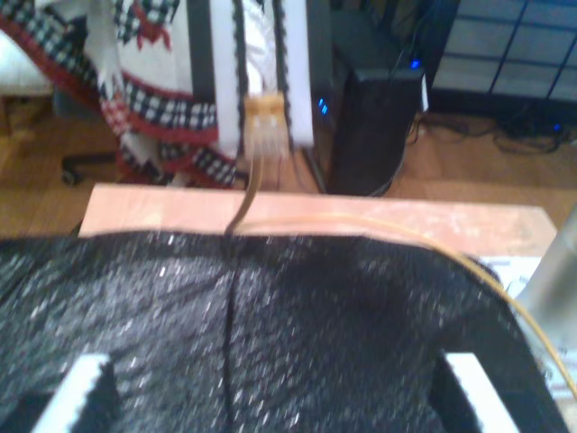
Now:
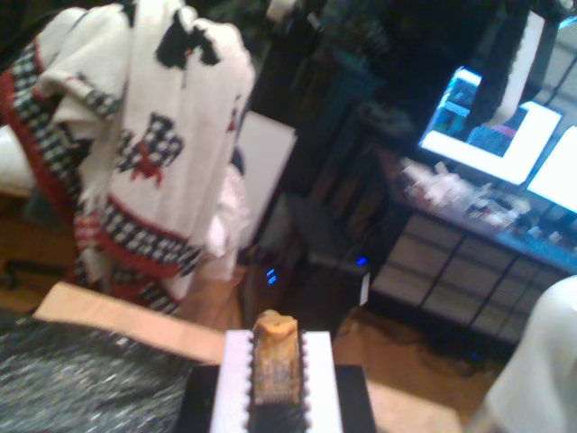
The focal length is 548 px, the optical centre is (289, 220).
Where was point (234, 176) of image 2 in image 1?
[253, 7]
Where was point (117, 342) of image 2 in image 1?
[163, 240]
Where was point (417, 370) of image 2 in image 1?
[497, 159]
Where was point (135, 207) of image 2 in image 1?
[154, 78]
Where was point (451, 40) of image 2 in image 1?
out of view
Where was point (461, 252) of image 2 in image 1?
[526, 19]
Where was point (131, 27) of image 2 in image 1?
out of view
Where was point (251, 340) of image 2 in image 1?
moved
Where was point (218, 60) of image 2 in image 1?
out of view
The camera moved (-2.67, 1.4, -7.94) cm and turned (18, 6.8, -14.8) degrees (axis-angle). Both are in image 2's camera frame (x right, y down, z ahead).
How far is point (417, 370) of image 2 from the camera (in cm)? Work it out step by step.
In image 1: (497, 159)
Lens distortion: small
With the camera's turn undone = (497, 159) rotated by (-18, -6.8, 14.8) degrees = (417, 377)
Shift in y = 377 - 370 = 7 px, too small to triangulate
Depth ≈ 227.9 cm
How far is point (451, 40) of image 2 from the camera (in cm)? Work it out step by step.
In image 1: out of view, so can't triangulate
Depth ≈ 236.1 cm
